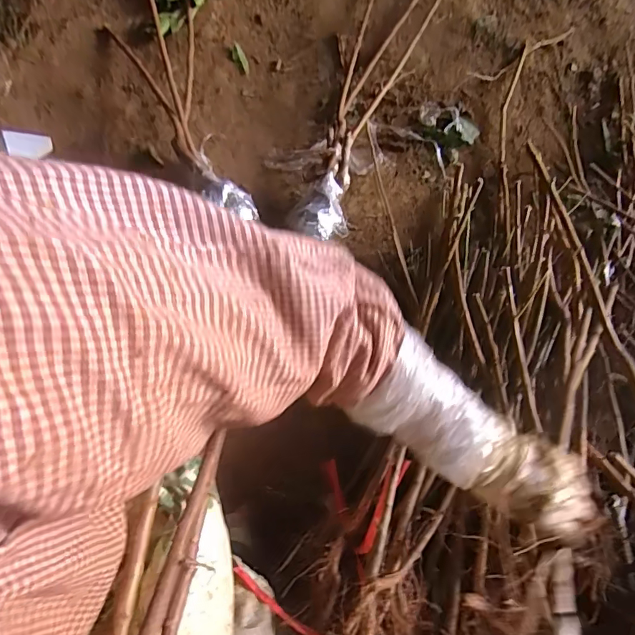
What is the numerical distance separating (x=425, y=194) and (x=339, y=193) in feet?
0.558

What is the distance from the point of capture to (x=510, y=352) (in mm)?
638

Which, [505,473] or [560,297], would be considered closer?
[505,473]

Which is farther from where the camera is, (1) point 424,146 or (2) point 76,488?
(1) point 424,146

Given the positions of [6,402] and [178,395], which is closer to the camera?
[6,402]

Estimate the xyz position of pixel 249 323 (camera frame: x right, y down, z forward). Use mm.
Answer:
(-34, 4, 237)

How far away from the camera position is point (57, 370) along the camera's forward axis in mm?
156

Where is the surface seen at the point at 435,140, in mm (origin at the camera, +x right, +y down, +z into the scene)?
(237, -343, 898)

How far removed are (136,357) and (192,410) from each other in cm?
5.3

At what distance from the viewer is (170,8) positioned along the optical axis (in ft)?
3.458

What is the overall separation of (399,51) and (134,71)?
21.87 inches

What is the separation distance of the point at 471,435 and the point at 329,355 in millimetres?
174

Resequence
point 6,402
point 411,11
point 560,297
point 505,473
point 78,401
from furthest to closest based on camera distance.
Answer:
point 411,11 → point 560,297 → point 505,473 → point 78,401 → point 6,402

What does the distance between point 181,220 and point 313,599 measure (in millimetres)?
514

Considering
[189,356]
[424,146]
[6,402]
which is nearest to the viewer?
[6,402]

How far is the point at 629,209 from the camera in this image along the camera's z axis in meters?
0.719

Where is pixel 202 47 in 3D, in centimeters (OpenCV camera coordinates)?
(-23.6, -56.5, 103.9)

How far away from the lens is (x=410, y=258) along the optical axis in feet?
2.724

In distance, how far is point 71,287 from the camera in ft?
0.544

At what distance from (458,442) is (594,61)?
3.111 feet

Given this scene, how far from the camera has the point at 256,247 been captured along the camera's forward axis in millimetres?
255

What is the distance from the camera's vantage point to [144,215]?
231 mm

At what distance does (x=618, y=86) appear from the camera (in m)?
0.896
